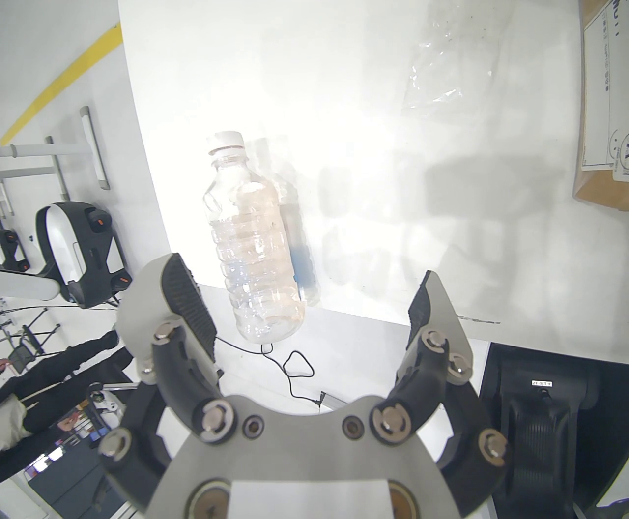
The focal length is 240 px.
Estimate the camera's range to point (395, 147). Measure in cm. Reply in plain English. Depth: 16.8 cm.
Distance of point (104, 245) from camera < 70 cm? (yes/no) No
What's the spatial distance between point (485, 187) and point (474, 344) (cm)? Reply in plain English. roughly 43.2 cm
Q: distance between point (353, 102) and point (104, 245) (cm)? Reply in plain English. Just about 189.8 cm.
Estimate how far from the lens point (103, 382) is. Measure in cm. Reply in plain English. Somewhere near 117.7 cm.
